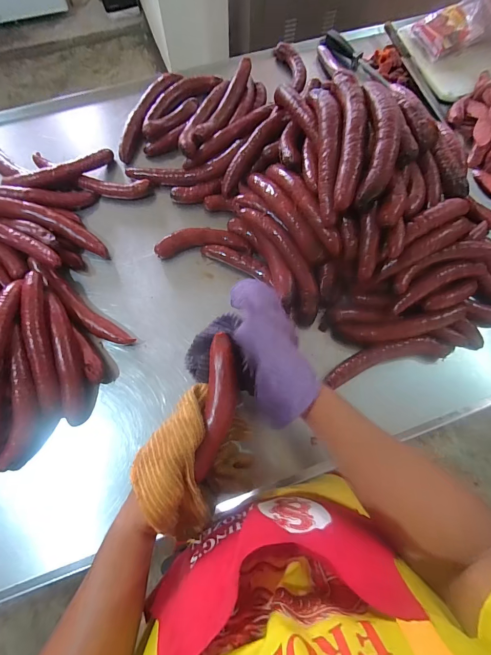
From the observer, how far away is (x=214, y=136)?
30.62 inches

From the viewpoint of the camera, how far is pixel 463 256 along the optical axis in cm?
64.7

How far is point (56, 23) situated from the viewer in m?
2.020

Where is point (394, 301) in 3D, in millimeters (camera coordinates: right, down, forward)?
(305, -53, 681)

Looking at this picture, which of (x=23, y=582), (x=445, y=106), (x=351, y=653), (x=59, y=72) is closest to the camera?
(x=351, y=653)

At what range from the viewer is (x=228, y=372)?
1.429ft

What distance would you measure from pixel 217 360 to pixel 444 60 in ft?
3.669

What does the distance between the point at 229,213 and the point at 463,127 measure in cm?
66.5

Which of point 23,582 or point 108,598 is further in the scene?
point 23,582

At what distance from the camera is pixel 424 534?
1.191 feet

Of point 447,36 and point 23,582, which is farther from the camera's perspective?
point 447,36

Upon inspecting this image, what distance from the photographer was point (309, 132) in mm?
649

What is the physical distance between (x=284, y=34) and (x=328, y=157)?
1442mm

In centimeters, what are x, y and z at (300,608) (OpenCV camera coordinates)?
(4.4, 22.5, 26.8)

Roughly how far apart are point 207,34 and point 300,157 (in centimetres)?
139.9

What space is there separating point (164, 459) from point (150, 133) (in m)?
0.778

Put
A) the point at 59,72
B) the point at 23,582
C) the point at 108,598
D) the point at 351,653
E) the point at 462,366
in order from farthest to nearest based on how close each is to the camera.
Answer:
the point at 59,72 → the point at 462,366 → the point at 23,582 → the point at 108,598 → the point at 351,653

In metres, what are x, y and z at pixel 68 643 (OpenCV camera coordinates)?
(-0.177, 0.318, 0.335)

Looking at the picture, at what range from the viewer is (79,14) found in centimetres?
204.0

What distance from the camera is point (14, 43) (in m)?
2.000

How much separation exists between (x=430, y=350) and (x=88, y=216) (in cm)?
83.3

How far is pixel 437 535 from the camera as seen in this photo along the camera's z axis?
0.356 m

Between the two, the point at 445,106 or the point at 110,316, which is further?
the point at 445,106
